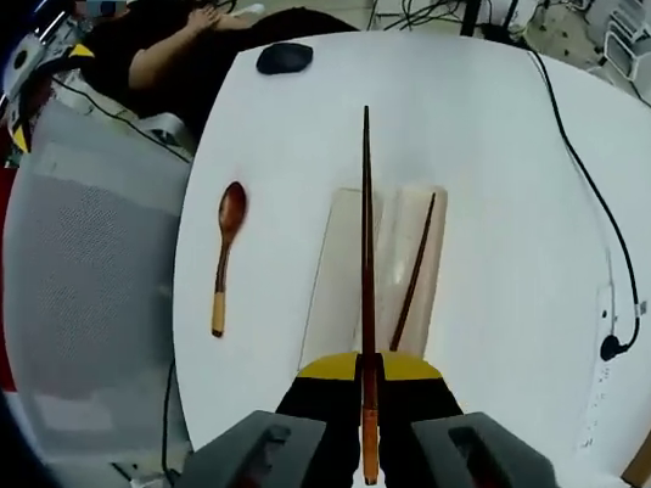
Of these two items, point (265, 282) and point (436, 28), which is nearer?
point (265, 282)

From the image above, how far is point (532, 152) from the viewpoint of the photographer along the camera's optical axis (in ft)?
0.776

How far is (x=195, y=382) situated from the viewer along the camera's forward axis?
0.897 feet

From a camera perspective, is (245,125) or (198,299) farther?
(245,125)

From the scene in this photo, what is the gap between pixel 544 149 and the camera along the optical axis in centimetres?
23.3

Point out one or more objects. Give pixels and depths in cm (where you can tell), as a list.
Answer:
- black cable [599, 196]
- black mouse [284, 59]: 32.1 cm
- seated person [156, 51]
- wooden spoon [222, 258]: 28.5 cm
- grey mesh chair [71, 307]

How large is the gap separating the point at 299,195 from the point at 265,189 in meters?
0.046

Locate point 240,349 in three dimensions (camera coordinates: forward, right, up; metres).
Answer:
(0.268, -0.101, -0.120)

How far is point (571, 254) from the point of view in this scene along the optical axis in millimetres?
203

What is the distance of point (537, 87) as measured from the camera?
250 mm

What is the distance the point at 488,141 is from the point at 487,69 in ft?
0.508

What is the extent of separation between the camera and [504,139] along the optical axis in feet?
0.816

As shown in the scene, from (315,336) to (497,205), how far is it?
0.244 m

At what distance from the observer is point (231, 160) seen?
32.2 cm

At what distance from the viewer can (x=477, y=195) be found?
0.803 feet

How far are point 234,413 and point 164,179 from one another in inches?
12.95

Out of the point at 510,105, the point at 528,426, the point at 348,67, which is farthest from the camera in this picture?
the point at 348,67

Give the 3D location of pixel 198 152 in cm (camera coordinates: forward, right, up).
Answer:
(34.1, -19.7, 13.5)
